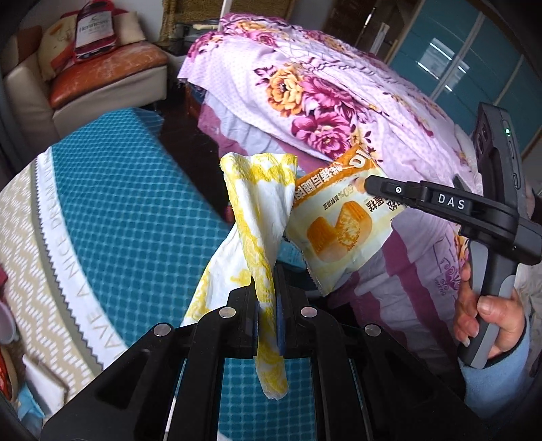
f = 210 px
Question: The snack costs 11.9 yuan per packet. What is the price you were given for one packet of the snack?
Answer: One packet costs 11.9 yuan.

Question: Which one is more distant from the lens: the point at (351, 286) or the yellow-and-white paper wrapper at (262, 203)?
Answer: the point at (351, 286)

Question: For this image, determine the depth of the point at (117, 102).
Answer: 0.695m

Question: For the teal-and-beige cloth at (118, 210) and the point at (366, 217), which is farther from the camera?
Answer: the teal-and-beige cloth at (118, 210)

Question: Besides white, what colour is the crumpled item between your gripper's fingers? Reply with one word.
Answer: Yellow

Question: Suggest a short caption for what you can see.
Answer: Two grippers in a bedroom

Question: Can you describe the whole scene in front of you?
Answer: I'm looking into a room with a floral-covered bed, a patterned teal and beige surface, and a seat with an orange-brown cushion. My black gripper holds a crumpled yellow and white item. On the right, a person's hand holds another black gripper next to an orange and cream packet.

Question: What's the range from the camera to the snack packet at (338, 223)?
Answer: 0.183m

